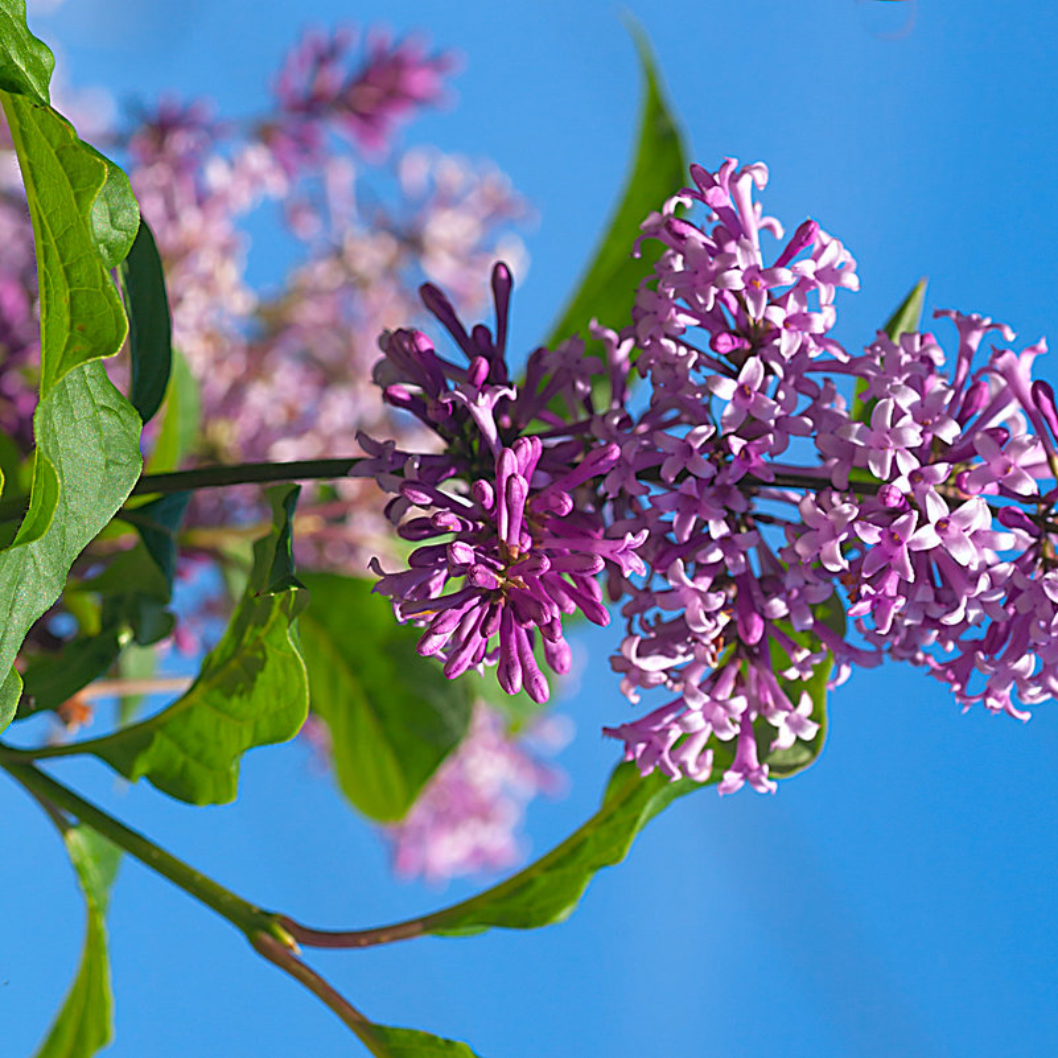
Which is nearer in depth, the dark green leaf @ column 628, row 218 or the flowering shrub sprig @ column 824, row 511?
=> the flowering shrub sprig
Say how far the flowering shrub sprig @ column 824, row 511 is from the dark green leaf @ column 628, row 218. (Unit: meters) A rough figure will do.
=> about 0.12 m
